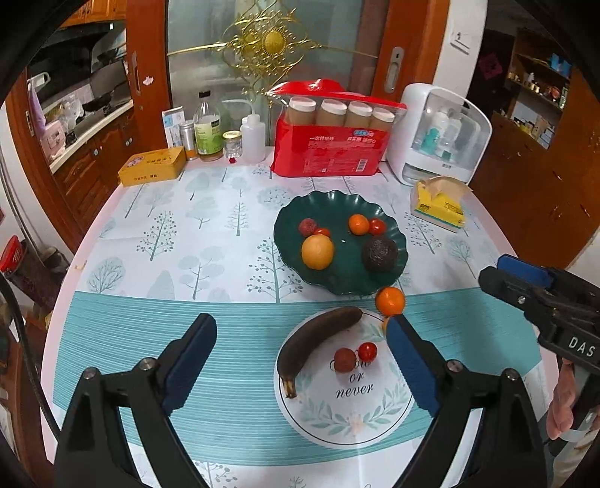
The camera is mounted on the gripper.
Along the camera's viewing axis, the surface at 341,380 is 26.5 cm out.
Along the camera's viewing axis, the surface at 251,301 is 32.7 cm out.
Along the camera's viewing axis, the surface at 151,176 is 48.2 cm out.
Along the camera's viewing axis, the surface at 297,369 is 25.5 cm out.
Along the camera's viewing axis, the surface at 271,110 is 58.1 cm out.
Along the camera's viewing axis, the surface at 367,373 is 27.2 cm out.
The distance between the lens and the surface at 141,98 is 44.3 cm.
